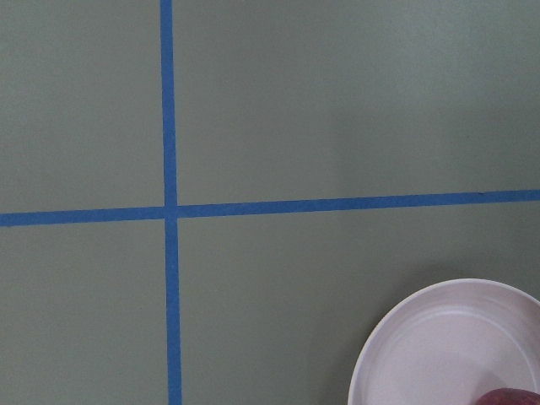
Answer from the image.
1. Please report the distance between the lens and the point at [124, 138]. [meters] Just the number.
0.326
2. How far is the point at [139, 358] from where the picture was taken, in meters? Just the number.
0.304
3. The point at [288, 96] — depth, in meters? Just the number.
0.344
4. Looking at this photo, what's the depth of the point at [99, 200], in meters? Just the number.
0.318
5. Could you estimate how far the point at [53, 153] is from the camera, in meters? Just the number.
0.320
6. What's the distance to the point at [360, 138] from the camera position, in meters? Just the number.
0.345
7. Depth to the point at [249, 241], please. [meters] Just the number.
0.324
8. How far apart, point to point, are the point at [53, 153] and the point at [288, 96], in meters? Just the number.
0.201
